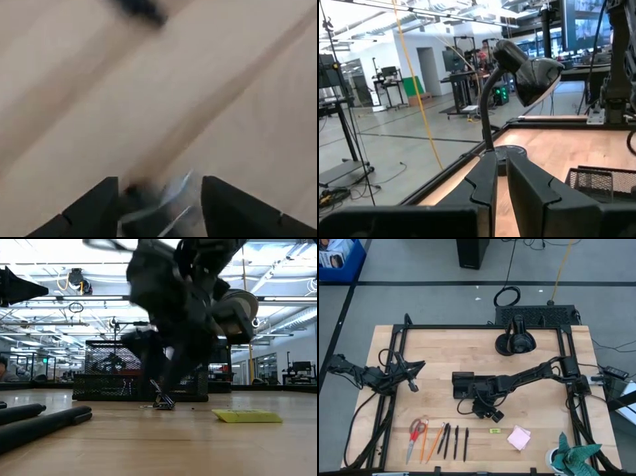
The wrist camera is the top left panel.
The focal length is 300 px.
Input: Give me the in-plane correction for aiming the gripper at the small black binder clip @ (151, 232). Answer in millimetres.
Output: left 3 mm, then down 16 mm
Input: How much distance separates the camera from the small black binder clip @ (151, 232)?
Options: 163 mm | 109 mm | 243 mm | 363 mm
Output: 109 mm
